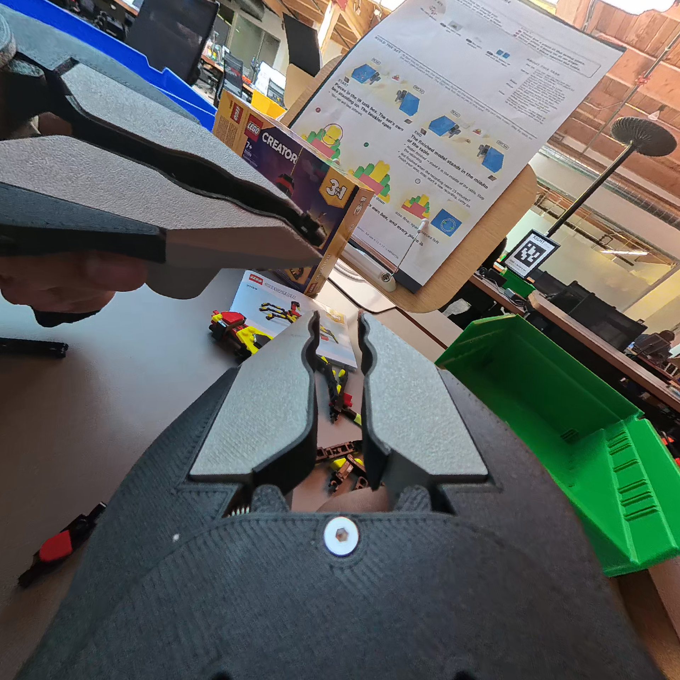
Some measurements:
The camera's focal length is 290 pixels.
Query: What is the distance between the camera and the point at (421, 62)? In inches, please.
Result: About 15.1 in.
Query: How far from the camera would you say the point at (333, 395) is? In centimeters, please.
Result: It's 23.8 cm away.
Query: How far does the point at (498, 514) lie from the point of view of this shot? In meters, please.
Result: Maybe 0.057 m.
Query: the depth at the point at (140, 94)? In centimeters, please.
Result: Maybe 10.6 cm.
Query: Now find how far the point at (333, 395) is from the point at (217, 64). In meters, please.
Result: Around 5.830 m.
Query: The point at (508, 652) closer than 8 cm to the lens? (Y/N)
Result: Y
